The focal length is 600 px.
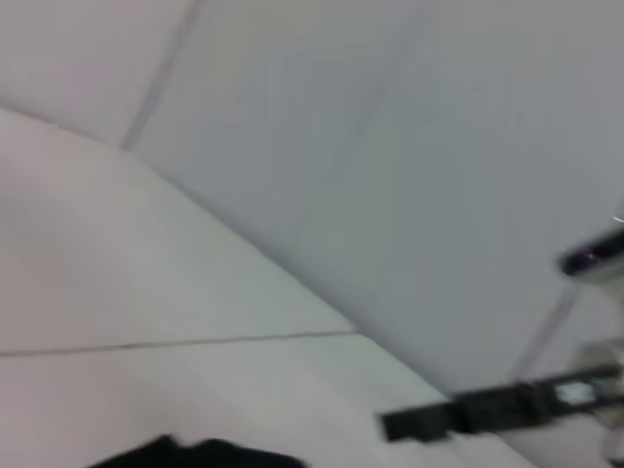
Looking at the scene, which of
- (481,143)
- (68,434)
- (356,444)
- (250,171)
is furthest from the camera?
(250,171)

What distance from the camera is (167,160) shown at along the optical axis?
1097 millimetres

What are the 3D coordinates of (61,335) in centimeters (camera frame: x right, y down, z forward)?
(-18.9, 7.7, 45.7)

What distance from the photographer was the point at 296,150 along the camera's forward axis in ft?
3.245

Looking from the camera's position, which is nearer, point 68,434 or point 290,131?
point 68,434

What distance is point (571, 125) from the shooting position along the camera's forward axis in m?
0.807

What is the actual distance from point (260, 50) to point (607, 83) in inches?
21.15

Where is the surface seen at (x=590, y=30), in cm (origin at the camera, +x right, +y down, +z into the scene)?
(36.5, -26.7, 80.3)

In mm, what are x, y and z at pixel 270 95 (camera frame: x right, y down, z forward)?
(-69, -233, 1015)

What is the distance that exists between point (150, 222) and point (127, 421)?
0.464 meters

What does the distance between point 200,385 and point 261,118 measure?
24.00 inches

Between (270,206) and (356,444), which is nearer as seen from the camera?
(356,444)

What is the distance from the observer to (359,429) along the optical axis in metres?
0.593

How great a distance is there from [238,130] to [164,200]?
0.579ft

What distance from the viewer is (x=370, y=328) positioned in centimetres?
91.7

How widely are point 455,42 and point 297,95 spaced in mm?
260

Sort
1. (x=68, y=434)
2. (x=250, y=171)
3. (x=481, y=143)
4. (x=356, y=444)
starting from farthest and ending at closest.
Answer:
(x=250, y=171)
(x=481, y=143)
(x=356, y=444)
(x=68, y=434)

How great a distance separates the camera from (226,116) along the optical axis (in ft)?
3.444

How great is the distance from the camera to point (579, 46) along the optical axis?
2.650 feet

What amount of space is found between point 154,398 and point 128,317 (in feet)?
0.384

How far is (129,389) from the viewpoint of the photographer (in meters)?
0.440

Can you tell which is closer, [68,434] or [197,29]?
[68,434]

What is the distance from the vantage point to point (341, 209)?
3.117 feet
